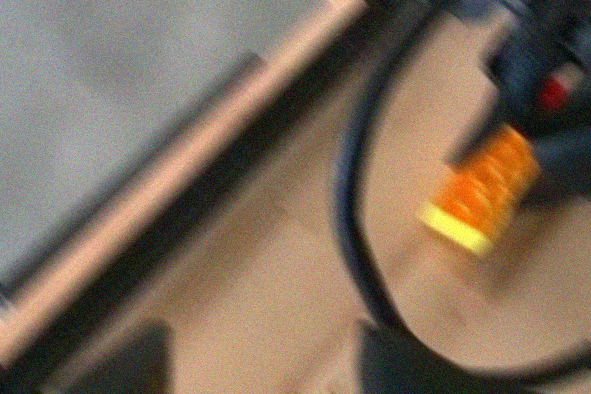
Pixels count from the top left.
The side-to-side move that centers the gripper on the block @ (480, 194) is 4.7 inches to the right.
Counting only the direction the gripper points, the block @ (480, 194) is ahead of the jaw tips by 7.3 inches.
